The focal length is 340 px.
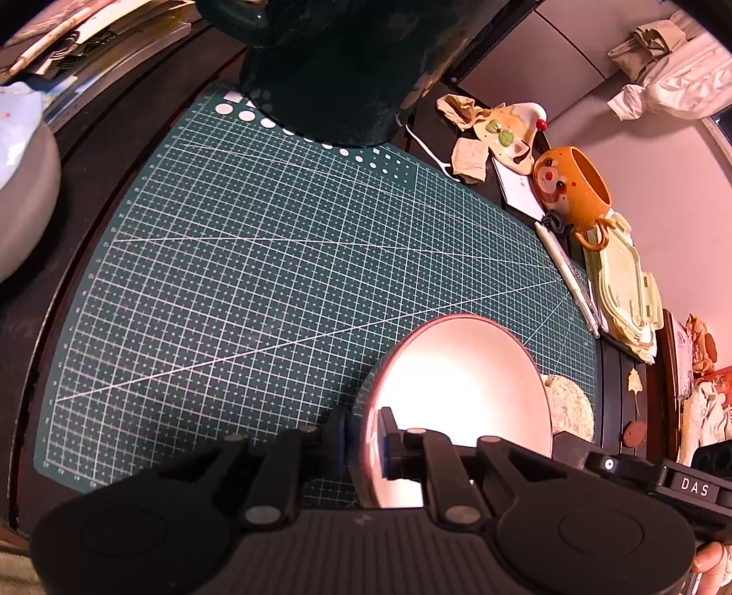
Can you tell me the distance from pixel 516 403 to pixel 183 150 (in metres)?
0.249

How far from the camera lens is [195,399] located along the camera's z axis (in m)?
0.152

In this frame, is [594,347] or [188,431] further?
[594,347]

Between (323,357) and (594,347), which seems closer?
(323,357)

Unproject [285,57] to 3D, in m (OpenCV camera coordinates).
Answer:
(-0.051, -0.182, 0.164)

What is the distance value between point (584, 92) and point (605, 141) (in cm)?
29.3

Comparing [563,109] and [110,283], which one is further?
[563,109]

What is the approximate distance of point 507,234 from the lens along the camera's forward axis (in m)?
0.293

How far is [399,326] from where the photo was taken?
0.214 metres

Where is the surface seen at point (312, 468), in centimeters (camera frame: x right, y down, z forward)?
(-1.5, 4.0, 9.4)

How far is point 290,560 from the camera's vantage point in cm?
4.7

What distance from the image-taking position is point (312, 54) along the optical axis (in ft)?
0.520

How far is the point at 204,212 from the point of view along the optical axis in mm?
175

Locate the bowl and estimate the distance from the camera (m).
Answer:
(458, 389), 0.159 m

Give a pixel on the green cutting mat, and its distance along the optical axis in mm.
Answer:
[275,275], 186 mm

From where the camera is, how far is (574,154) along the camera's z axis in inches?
12.55

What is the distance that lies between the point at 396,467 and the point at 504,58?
169.2 centimetres

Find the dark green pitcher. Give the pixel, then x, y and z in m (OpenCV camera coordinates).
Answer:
[330, 69], at (-0.021, -0.170, 0.168)

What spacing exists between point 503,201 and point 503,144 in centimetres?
8.0

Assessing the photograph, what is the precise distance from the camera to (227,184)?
0.608ft
